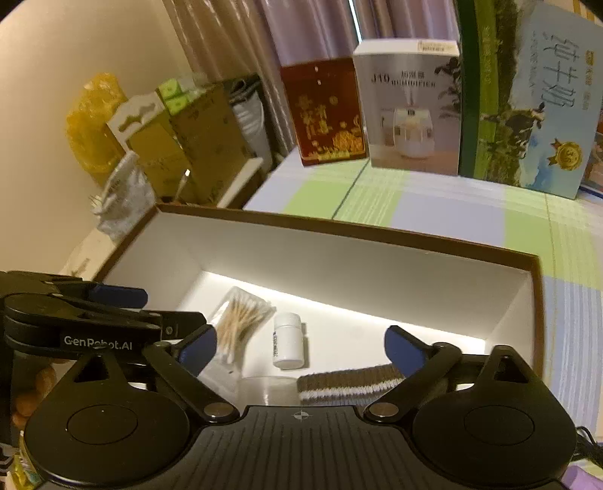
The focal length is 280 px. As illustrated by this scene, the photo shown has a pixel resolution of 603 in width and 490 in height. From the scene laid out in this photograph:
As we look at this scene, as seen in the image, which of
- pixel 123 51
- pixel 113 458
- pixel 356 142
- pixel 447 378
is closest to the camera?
pixel 113 458

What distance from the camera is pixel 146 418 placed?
4.8cm

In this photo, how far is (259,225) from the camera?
21.8cm

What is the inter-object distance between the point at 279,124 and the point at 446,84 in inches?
50.85

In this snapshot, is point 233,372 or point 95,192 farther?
point 95,192

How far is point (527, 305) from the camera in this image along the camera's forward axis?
4.94 inches

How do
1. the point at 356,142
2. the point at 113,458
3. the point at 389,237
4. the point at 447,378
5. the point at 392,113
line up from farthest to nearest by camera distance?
the point at 356,142 > the point at 392,113 > the point at 389,237 > the point at 447,378 > the point at 113,458

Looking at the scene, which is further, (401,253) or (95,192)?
(95,192)

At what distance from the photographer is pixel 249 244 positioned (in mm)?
246

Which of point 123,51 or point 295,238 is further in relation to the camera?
point 123,51

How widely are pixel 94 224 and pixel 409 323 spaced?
5.143 ft

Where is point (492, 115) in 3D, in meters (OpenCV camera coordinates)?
(0.235, -0.178, 0.253)

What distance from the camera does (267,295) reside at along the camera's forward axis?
30.2 cm

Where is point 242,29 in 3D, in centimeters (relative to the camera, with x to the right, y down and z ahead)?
(-28.4, -113.0, 101.9)

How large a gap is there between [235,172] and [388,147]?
92.5 centimetres

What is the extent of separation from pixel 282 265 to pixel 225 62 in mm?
1598

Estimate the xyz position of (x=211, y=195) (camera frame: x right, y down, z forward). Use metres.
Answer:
(-0.344, -0.251, 1.028)

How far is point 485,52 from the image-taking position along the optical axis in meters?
0.20

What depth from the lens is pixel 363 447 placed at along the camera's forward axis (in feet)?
0.15

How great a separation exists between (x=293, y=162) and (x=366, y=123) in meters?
0.16

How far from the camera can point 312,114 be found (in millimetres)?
374

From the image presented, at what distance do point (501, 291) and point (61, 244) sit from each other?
1.63m

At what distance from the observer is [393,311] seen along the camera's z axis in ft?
0.77
